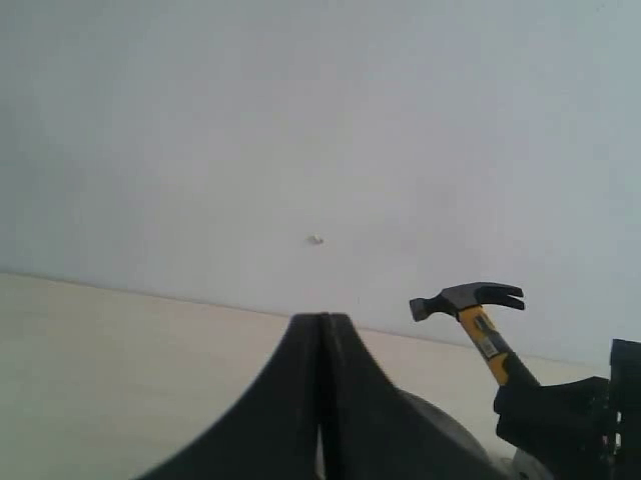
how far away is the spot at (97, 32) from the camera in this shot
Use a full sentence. From where the picture was taken, the spot at (97, 32) is about 57.8cm away.
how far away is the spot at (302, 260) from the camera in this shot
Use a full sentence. From where the picture was taken, the spot at (302, 260) is about 70.7cm away.
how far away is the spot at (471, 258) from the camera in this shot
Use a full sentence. From where the picture was taken, the spot at (471, 258) is about 73.5cm away.
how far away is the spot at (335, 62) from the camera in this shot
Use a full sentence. From where the picture was taken, the spot at (335, 62) is about 61.6cm away.
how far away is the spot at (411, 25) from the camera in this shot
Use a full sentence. From where the picture was taken, the spot at (411, 25) is about 61.1cm away.
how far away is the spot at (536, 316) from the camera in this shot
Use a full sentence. From where the picture was taken, the spot at (536, 316) is about 78.5cm away.
